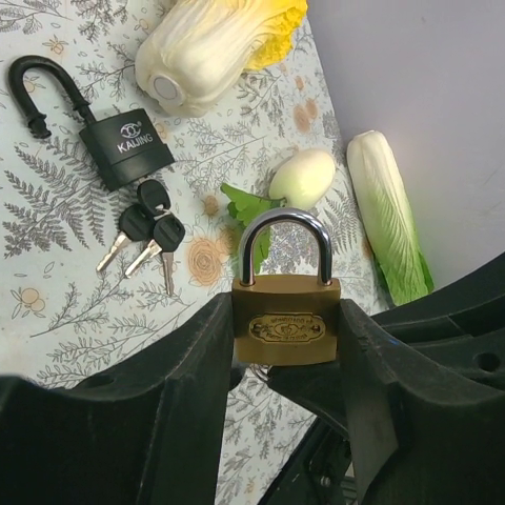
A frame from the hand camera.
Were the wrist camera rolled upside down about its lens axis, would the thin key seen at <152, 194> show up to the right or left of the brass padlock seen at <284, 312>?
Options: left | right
right
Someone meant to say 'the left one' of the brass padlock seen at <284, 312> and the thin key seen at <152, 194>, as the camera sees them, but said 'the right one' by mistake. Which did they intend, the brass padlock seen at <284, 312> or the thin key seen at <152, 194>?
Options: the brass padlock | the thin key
the thin key
